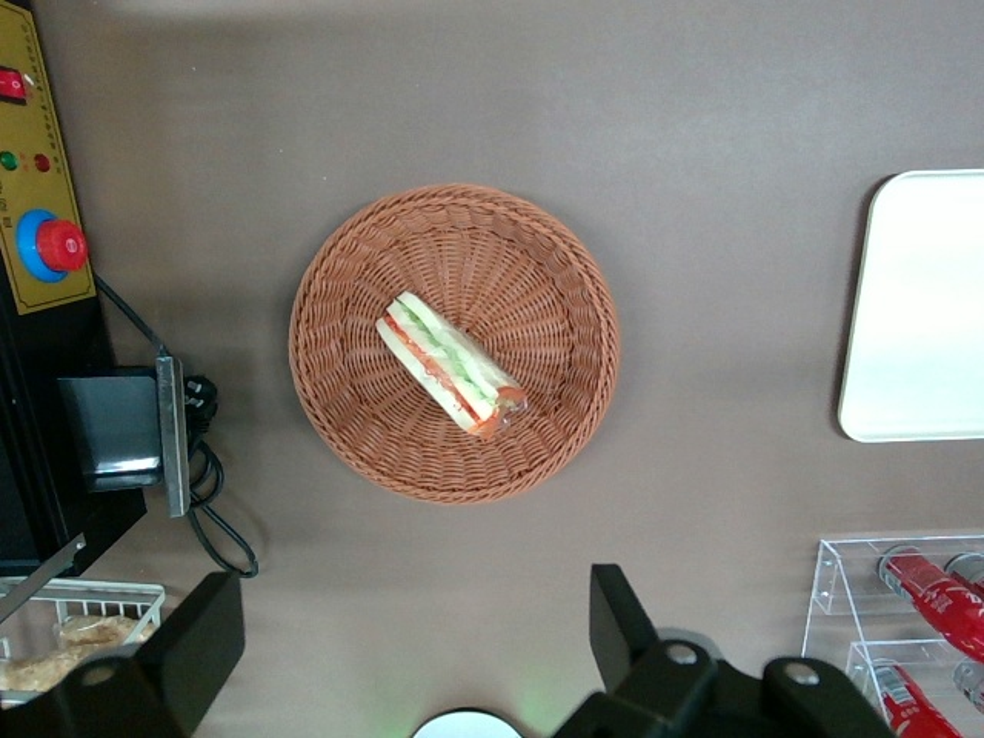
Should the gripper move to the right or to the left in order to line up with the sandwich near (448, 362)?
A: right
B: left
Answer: B
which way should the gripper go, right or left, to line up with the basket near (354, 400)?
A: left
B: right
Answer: A
